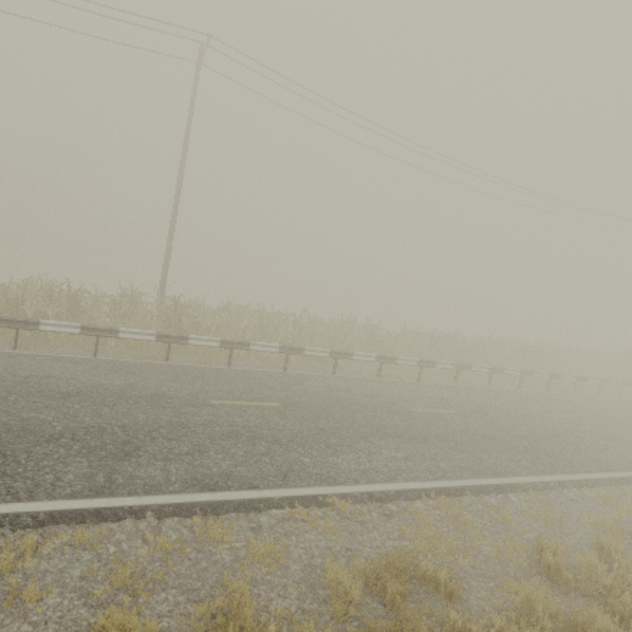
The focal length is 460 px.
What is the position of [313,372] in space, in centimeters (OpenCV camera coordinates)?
(-14, 204, 1659)

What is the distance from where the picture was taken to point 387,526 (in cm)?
716

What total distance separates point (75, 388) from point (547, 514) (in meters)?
9.23

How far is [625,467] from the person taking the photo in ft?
40.9

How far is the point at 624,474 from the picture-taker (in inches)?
468

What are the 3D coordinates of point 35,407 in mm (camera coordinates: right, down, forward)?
(-4999, 1633, 7788)

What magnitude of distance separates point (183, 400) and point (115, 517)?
4271mm

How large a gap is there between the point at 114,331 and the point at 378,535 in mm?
8994

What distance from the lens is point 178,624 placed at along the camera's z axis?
4414 millimetres

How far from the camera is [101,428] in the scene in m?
7.59

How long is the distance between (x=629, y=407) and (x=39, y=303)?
2418 cm

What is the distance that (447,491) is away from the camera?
8.69 meters

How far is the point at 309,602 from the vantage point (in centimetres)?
515

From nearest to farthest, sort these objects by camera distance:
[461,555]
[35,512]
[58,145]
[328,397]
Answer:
[35,512] < [461,555] < [328,397] < [58,145]

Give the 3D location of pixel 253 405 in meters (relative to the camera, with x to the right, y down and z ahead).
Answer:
(-1.47, 2.07, 10.51)

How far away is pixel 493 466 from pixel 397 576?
18.2 ft

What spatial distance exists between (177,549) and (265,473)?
223 centimetres

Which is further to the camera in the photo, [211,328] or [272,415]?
[211,328]

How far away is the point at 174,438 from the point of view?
25.9ft

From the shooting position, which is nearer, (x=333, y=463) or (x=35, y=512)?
(x=35, y=512)

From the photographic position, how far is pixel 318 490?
744 centimetres

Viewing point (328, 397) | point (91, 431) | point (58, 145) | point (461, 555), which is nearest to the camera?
point (461, 555)

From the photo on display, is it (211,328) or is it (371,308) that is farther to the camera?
(371,308)
